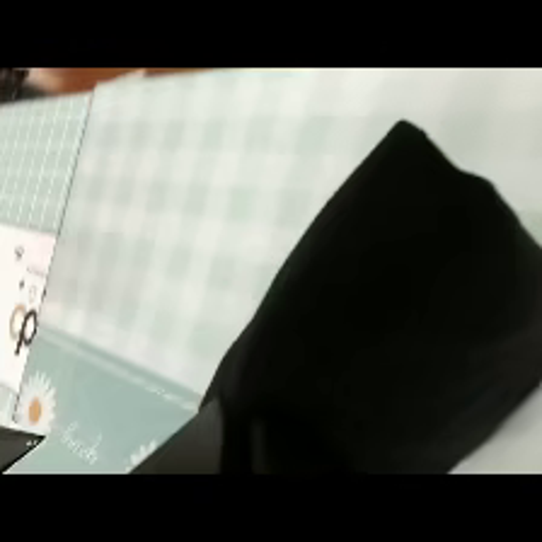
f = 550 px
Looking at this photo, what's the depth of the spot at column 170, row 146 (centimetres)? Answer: Approx. 71.1 centimetres.
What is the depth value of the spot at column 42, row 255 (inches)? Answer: Approx. 35.6 inches.
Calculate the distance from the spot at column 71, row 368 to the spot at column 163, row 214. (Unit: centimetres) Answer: Approx. 27.5 centimetres.
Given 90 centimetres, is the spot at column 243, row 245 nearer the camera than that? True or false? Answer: True.
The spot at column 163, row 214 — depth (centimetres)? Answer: Approx. 70.5 centimetres.
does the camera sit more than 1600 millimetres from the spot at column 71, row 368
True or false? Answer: False.
